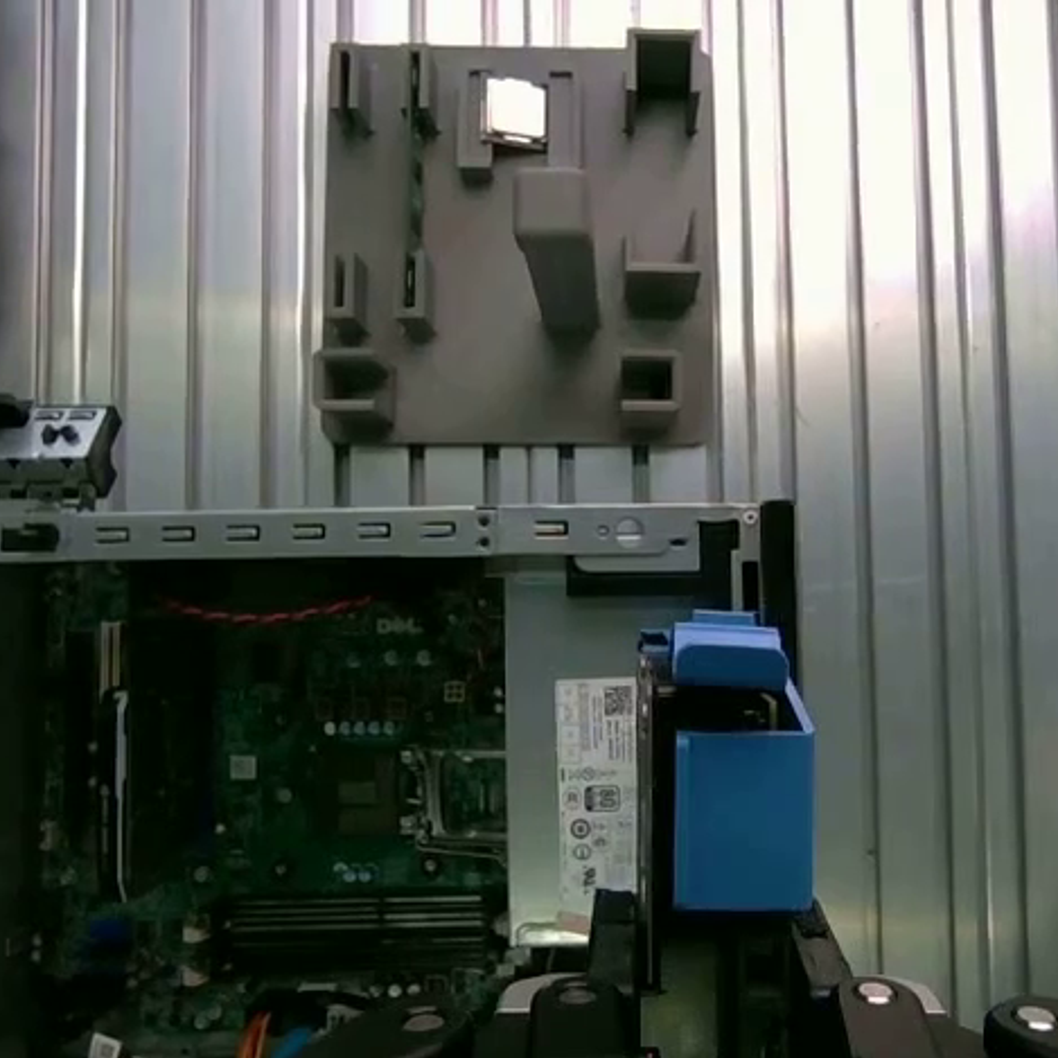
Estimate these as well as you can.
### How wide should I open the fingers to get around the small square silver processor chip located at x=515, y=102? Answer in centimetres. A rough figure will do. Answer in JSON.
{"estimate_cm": 3}

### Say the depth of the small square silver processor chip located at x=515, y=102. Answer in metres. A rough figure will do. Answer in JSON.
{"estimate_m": 0.47}

